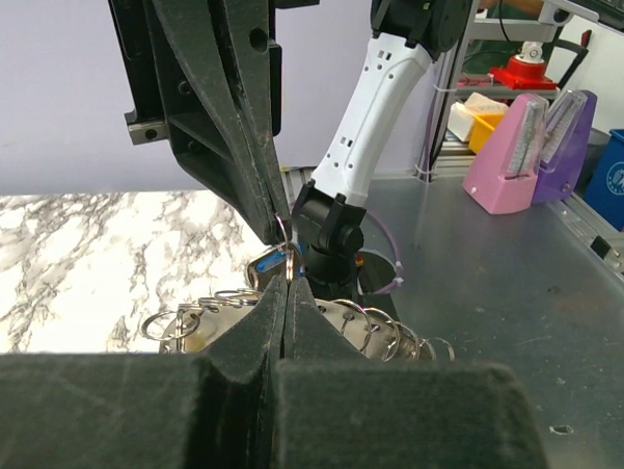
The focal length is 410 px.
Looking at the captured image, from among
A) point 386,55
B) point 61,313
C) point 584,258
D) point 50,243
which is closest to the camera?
point 386,55

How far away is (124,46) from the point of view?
0.552ft

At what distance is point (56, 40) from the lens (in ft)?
2.04

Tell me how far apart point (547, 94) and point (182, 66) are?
1.36 m

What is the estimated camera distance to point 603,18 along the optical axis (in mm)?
501

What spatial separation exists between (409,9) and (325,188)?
21.1 centimetres

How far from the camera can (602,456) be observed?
1.380 ft

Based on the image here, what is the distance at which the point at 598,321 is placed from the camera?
0.57m

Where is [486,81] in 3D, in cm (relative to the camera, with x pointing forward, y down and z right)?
(130.6, -49.1, 56.2)

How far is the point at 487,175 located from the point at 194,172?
2.207ft

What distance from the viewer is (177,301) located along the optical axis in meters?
0.55

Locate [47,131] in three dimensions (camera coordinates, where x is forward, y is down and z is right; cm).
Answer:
(70.1, -18.0, -46.4)

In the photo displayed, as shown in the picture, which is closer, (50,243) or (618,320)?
(618,320)

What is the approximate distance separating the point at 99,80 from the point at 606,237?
88.8cm

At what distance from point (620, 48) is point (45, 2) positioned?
9.068 ft

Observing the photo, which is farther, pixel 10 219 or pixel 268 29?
pixel 10 219

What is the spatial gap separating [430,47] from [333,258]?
272 mm

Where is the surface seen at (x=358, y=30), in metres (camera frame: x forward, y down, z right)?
(0.682, -0.342, 0.079)

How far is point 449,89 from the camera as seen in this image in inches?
28.76

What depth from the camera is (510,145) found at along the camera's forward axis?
695mm

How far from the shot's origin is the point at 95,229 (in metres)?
0.66

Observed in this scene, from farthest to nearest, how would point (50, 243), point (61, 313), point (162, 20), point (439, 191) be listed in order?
point (439, 191)
point (50, 243)
point (61, 313)
point (162, 20)

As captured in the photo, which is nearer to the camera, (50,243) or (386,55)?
(386,55)
